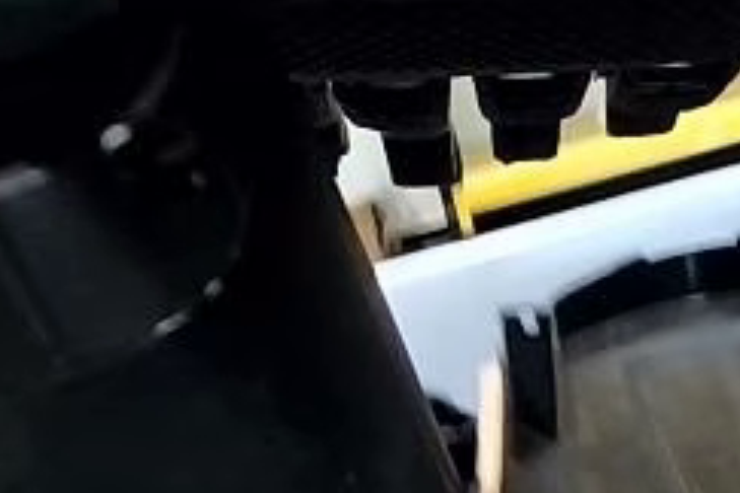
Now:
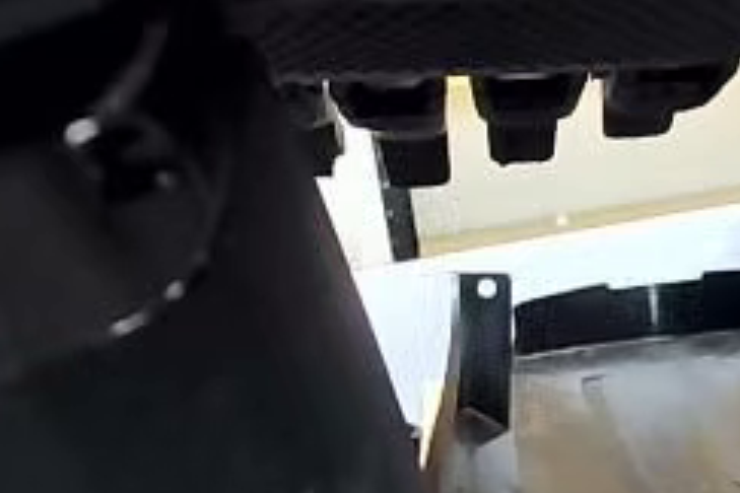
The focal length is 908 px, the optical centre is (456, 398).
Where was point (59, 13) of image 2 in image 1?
on the gripper
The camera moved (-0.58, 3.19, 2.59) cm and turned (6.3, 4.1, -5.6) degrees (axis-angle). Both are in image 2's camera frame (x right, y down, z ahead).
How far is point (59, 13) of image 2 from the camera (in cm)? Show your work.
In image 1: it moves with the camera, so can't triangulate
Depth ≈ 5.4 cm
